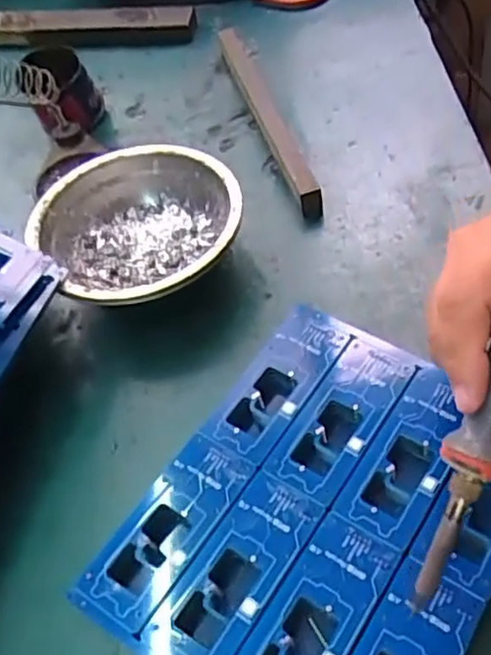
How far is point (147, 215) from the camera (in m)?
0.38
